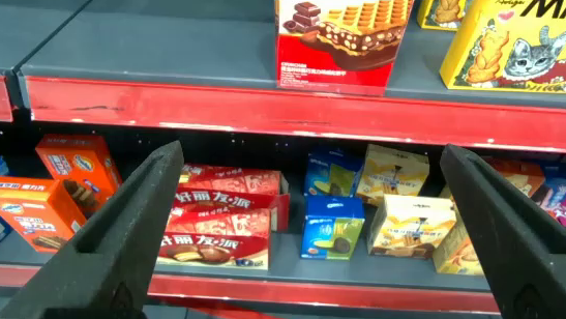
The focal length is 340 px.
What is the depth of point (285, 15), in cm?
25.1
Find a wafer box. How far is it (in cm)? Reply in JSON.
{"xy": [341, 28], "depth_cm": 25.8}
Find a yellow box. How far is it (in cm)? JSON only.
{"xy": [545, 33], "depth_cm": 27.7}
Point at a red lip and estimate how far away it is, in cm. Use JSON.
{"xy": [271, 103], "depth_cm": 30.0}
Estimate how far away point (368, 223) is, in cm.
67.0
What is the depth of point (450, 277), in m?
0.62
